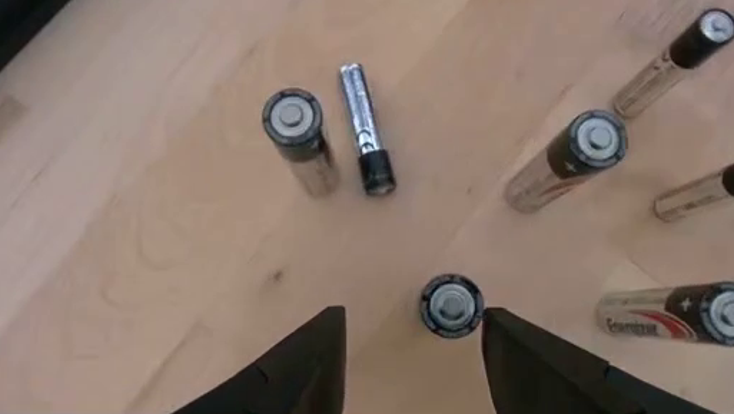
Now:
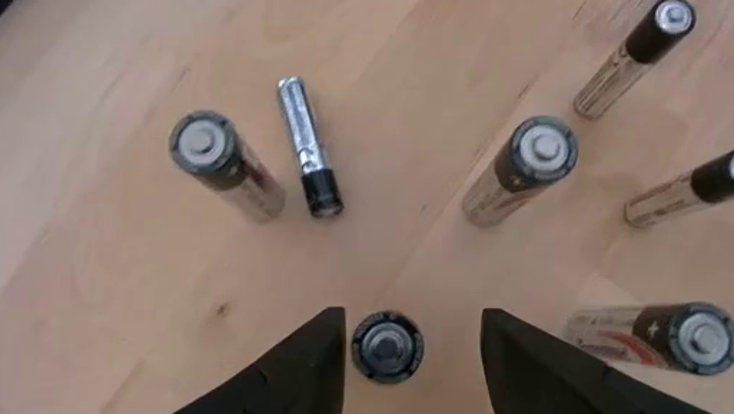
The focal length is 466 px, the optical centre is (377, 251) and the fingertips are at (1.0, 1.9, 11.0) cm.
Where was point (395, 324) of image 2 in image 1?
[459, 285]
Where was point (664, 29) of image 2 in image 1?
[708, 37]
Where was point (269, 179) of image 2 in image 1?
[332, 157]
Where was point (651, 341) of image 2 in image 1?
[683, 315]
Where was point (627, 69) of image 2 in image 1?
[668, 73]
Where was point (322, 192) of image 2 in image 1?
[378, 172]
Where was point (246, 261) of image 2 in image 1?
[302, 232]
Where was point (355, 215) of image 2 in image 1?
[405, 195]
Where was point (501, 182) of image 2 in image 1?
[553, 168]
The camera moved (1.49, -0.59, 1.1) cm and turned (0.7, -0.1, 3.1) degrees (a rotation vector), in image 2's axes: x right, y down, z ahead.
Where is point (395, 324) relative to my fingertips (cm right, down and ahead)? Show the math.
Match in image 1: (459, 285)
Lens distortion: small
Without the rotation = (459, 285) rotated by (-0.7, 0.1, -3.1) degrees = (462, 286)
Parallax in x = 462 − 395 = 67 px
Pixels from centre = 462 − 377 = 85 px
Depth = (focal length × move right − pixels from centre × move ahead) ÷ parallax = (466 × 1.49 − 85 × 1.1) ÷ 67 = (694.34 − 93.5) ÷ 67 = 600.84 ÷ 67 = 9.0 cm
Right of the camera = (x − centre x) × depth ÷ focal length = (395 − 377) × 9.0 ÷ 466 = 0.3 cm
Down from the camera = (y − centre y) × depth ÷ focal length = (324 − 251) × 9.0 ÷ 466 = 1.4 cm
From the fingertips = (right, down, depth) − fingertips = (0.3, 1.4, 9.0) − (1.0, 1.9, 11.0) = (-0.7, -0.5, -2.0) cm
Between the fingers? maybe
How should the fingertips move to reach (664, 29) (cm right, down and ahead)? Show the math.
Match in image 1: (708, 37)
Lens distortion: small
Without the rotation = (708, 37) rotated by (-0.7, 0.1, -3.1) degrees = (695, 26)
Parallax in x = 695 − 664 = 31 px
Pixels from centre = 695 − 377 = 318 px
Depth = (focal length × move right − pixels from centre × move ahead) ÷ parallax = (466 × 1.49 − 318 × 1.1) ÷ 31 = (694.34 − 349.8) ÷ 31 = 344.54 ÷ 31 = 11.1 cm
Right of the camera ≈ 7.0 cm
Down from the camera ≈ -5.4 cm
From the fingertips = (right, down, depth) − fingertips = (7.0, -5.4, 11.1) − (1.0, 1.9, 11.0) = (6.0, -7.3, 0.1) cm
Between the fingers? no
